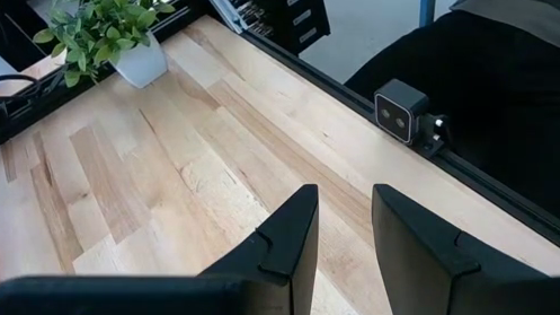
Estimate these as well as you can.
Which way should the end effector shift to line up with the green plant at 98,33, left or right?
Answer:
left
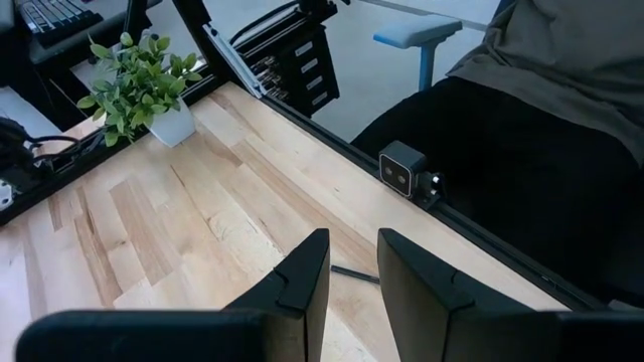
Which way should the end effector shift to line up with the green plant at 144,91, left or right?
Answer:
left
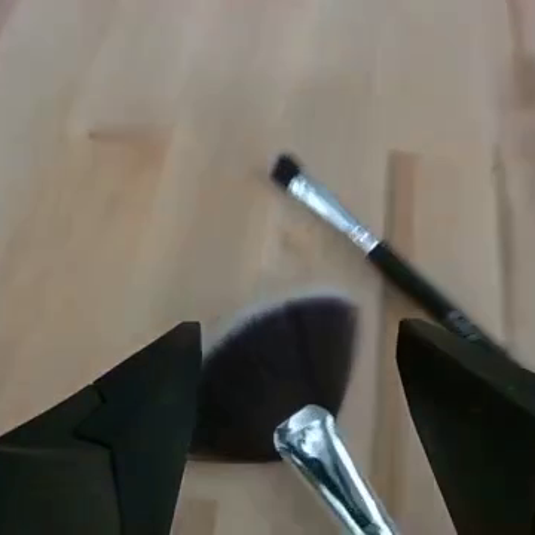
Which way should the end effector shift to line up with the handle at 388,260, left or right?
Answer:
right
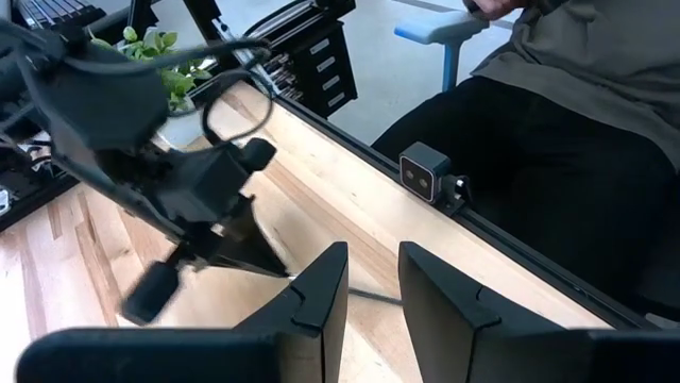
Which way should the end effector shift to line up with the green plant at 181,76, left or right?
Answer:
left
